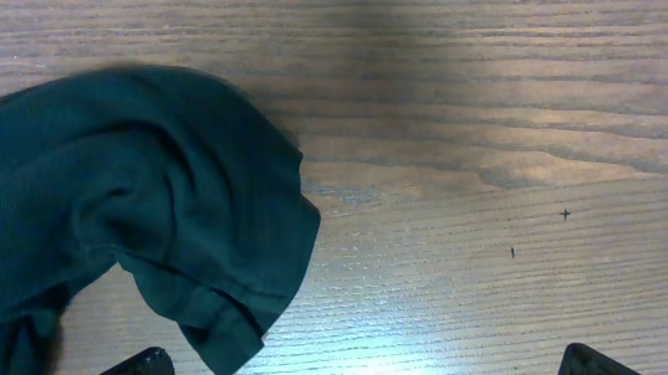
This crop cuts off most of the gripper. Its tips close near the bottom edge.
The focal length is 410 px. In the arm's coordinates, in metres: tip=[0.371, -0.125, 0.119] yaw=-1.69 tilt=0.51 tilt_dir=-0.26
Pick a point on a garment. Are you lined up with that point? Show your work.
Garment: at (126, 167)
Going straight down, the gripper lands at: (336, 296)
Error right in the picture ≈ -0.099 m
Error up in the picture ≈ 0.063 m
Picture right, in the arm's axes = (cos(yaw), sin(yaw)) = (cos(-1.69), sin(-1.69)) = (-0.119, -0.993)
Picture up, in the arm's axes = (-sin(yaw), cos(yaw)) = (0.993, -0.119)
Move = error right × picture right + error up × picture up = -0.099 × (-0.119, -0.993) + 0.063 × (0.993, -0.119) = (0.074, 0.091) m
Target = tip + move = (0.371, -0.125) + (0.074, 0.091) = (0.445, -0.034) m
Length of the move = √(0.074² + 0.091²) = 0.117 m
Lined up (within 0.02 m)? 0.117 ≥ 0.02, so no
